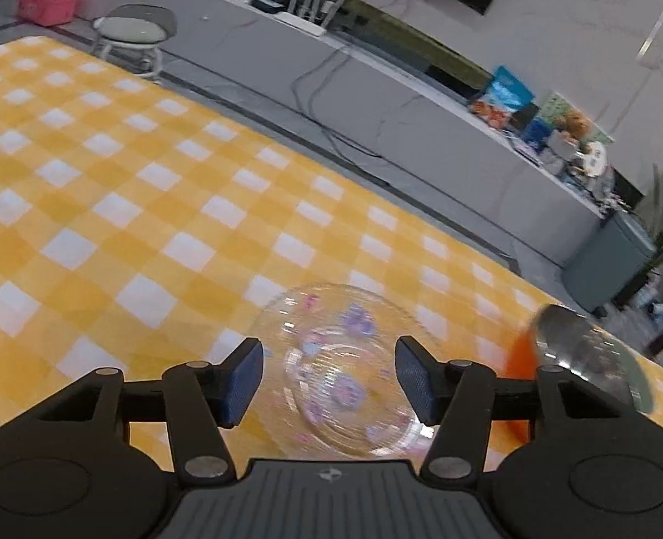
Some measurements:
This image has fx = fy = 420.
1. Report the depth value at the point at pixel (383, 98). Answer in a sentence.
The point at pixel (383, 98) has a depth from the camera of 54.8 inches.
2. Find the distance between the spot at pixel (243, 160) and the camera. Answer in a sentence.
In camera coordinates, the spot at pixel (243, 160) has a depth of 14.4 inches.
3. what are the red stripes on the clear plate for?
it has flowers on it, not red stripes.
4. Which lies at the greater depth: the stool at pixel (132, 32) or the yellow checked tablecloth at pixel (105, 209)? Answer in a sentence.
From the camera's viewpoint, the farther of the stool at pixel (132, 32) and the yellow checked tablecloth at pixel (105, 209) is the stool.
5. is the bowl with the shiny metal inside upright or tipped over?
it's tipped onto its side.
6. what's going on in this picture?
a black two-fingered gripper is over a table with a checked cloth, with a clear flowery plate between its fingers, a metal-lined bowl to the right, and a chair and some clutter in the background.
7. What's the camera depth reading for the orange bowl at pixel (577, 360)? Answer in a sentence.
Looking through the camera, the orange bowl at pixel (577, 360) is about 11.3 inches away.
